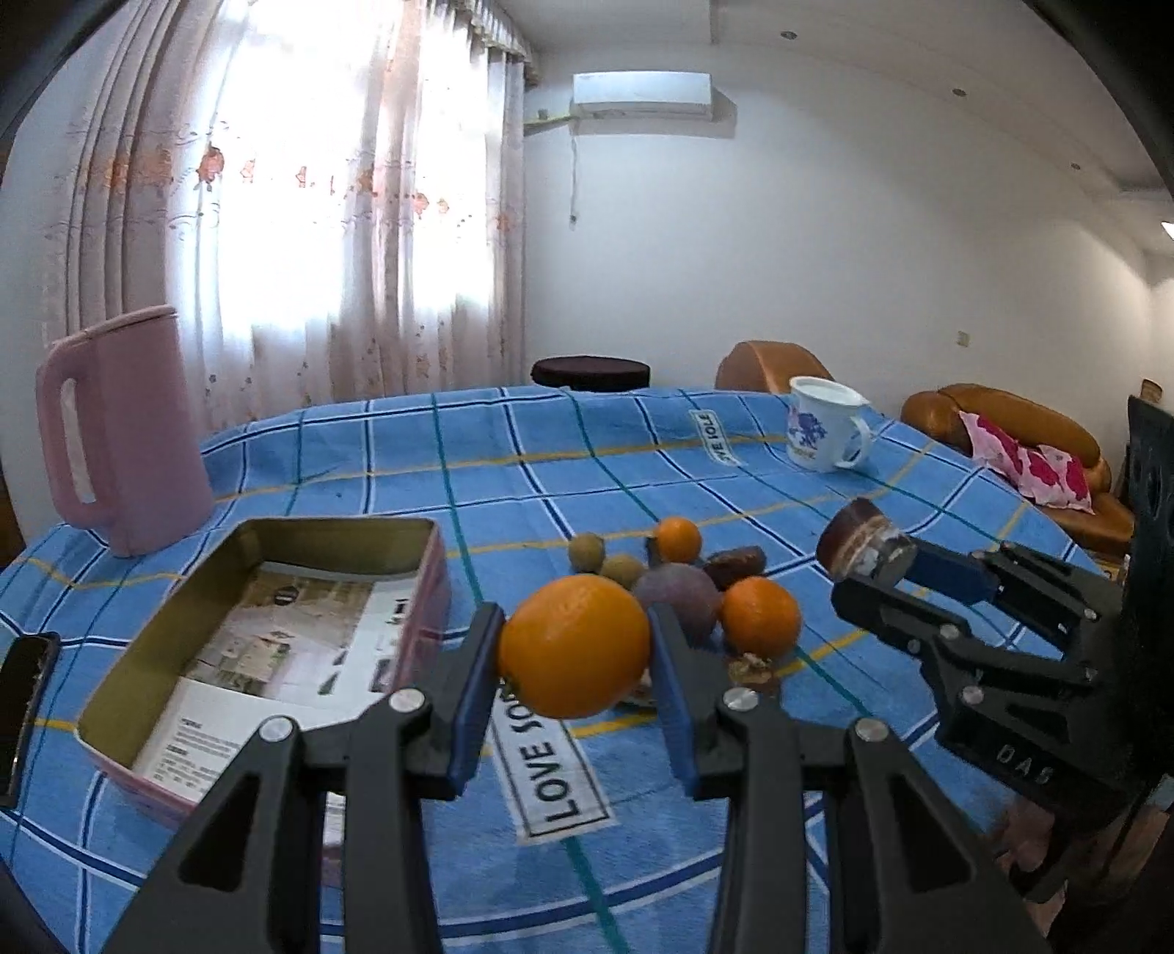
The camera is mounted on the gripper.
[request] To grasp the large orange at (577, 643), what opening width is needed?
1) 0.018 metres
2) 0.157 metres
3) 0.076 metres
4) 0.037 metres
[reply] 4)
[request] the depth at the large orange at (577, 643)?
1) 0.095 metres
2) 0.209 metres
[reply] 1)
